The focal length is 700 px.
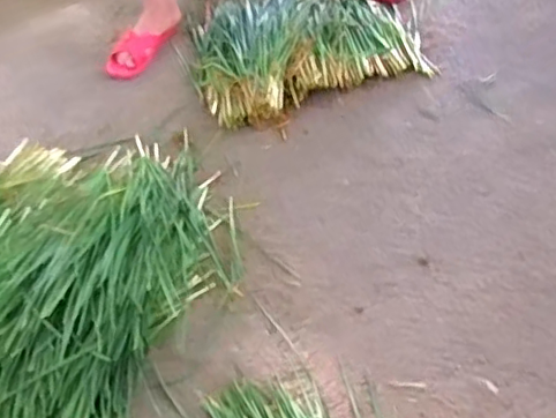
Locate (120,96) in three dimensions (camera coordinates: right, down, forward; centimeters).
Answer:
(-33.7, -24.1, 150.8)

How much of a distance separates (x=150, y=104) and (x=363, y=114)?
44.8 centimetres

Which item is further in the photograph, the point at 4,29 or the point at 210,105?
the point at 4,29

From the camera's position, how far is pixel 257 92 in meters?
1.370

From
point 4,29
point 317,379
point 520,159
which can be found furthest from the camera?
point 4,29

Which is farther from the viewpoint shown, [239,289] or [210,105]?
[210,105]

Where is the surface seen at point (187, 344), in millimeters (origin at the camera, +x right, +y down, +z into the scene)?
(-133, 200, 1042)

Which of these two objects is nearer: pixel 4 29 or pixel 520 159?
pixel 520 159

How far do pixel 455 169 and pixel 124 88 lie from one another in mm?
732

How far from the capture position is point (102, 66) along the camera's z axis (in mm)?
1584

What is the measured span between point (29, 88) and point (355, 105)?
0.726 meters

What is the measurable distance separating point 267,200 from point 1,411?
54.1 cm

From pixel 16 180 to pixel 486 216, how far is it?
814mm

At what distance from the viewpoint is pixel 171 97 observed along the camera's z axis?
148.3 centimetres

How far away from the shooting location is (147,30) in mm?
1641

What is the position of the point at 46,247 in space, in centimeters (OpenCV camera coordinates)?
(-35.6, 5.9, 108.9)

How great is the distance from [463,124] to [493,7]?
451 mm

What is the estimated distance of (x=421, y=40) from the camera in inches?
61.45

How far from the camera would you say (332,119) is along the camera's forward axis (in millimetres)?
1381

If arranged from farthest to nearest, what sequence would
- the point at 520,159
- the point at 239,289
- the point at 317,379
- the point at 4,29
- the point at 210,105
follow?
the point at 4,29 > the point at 210,105 > the point at 520,159 > the point at 239,289 > the point at 317,379

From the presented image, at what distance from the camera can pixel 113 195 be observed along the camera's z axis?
1193 mm

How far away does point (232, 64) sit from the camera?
1446 mm

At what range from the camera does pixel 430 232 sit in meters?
1.148
